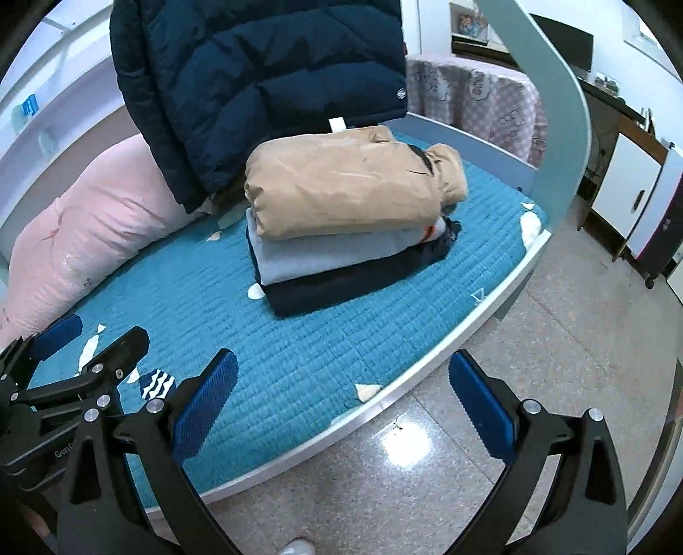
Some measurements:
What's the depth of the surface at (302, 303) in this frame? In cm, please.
37.3
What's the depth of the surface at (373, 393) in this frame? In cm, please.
32.5
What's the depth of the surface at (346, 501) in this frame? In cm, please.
52.6
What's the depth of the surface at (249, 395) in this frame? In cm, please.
32.4
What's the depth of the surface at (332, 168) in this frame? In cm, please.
27.8
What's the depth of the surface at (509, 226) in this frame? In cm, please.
44.4
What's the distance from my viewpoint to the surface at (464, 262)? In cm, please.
41.2
